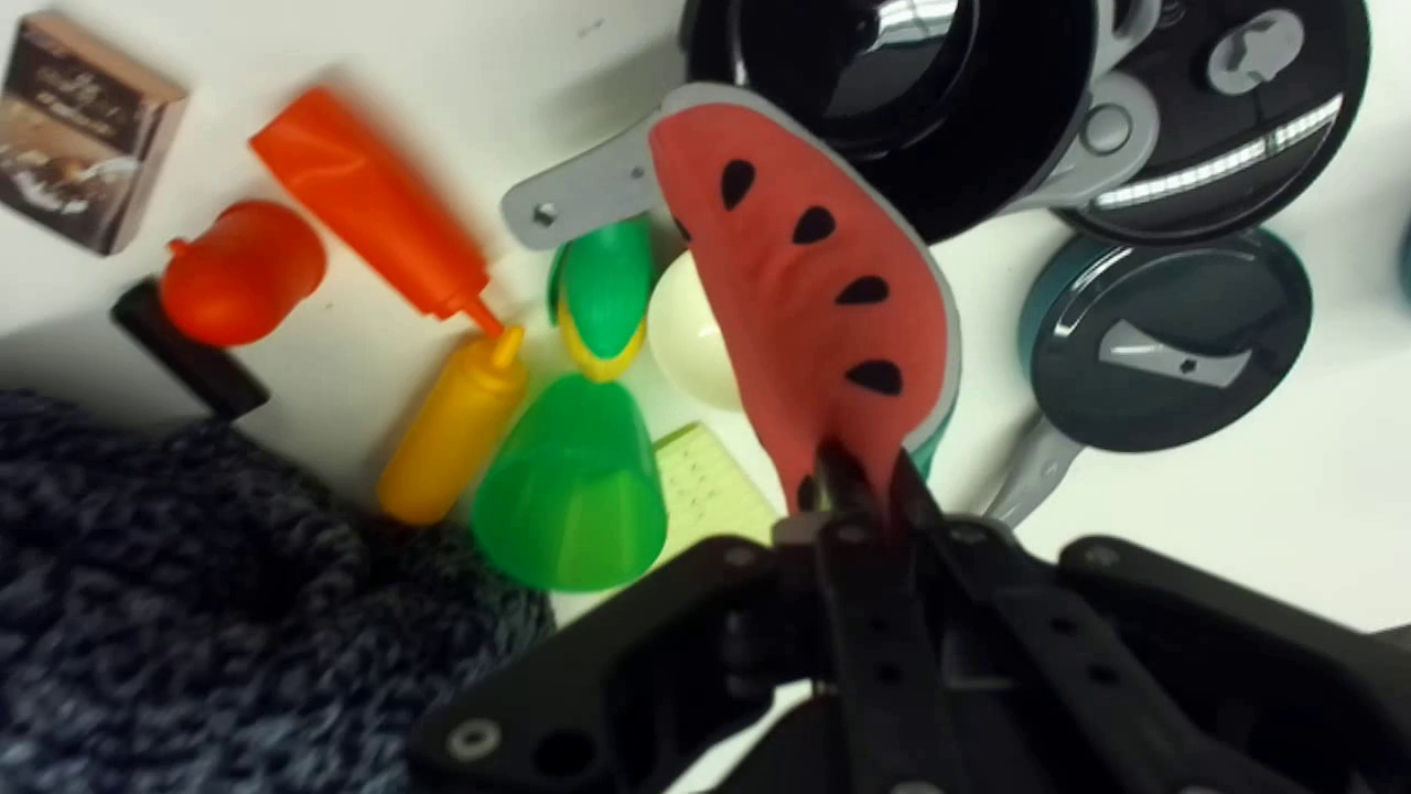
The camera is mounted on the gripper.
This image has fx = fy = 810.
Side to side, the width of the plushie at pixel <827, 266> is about 5.1 centimetres.
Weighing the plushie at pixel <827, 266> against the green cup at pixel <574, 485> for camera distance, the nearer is the plushie.
